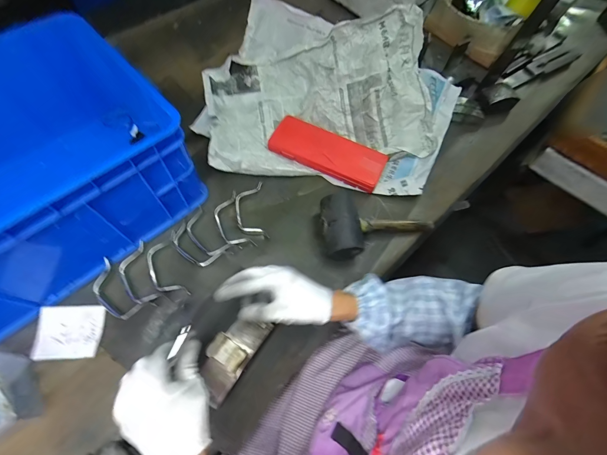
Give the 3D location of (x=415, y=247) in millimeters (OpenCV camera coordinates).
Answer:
(247, 44, 655)

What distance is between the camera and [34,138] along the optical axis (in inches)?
24.49

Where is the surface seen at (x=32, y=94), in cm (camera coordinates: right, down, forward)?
(-53.0, -26.1, 58.8)

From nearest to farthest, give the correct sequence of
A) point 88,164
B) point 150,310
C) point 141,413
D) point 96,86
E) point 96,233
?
point 141,413 < point 150,310 < point 96,233 < point 96,86 < point 88,164

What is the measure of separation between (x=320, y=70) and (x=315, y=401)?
2.255ft

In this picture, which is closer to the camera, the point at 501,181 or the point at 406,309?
the point at 406,309

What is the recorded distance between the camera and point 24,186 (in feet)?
2.089

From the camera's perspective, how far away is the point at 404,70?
66.0 cm

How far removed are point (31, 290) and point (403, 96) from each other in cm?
79.8

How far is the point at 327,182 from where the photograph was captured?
64.8 cm

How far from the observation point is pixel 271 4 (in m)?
0.674

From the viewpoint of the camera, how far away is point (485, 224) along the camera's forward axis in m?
1.522

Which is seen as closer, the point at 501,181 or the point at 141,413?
the point at 141,413

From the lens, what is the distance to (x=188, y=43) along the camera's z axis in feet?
2.603

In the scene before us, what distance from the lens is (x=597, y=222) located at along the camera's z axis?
4.386 ft

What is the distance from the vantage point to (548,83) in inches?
36.78

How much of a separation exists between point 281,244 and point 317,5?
874 mm

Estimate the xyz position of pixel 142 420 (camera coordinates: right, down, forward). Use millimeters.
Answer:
(-163, 195, 302)

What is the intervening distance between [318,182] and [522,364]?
483 mm

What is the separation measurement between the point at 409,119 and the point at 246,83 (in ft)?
1.275

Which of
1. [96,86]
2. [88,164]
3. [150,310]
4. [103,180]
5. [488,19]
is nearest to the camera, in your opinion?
[103,180]

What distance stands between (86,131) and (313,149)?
19.79 inches

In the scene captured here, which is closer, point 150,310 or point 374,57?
point 150,310
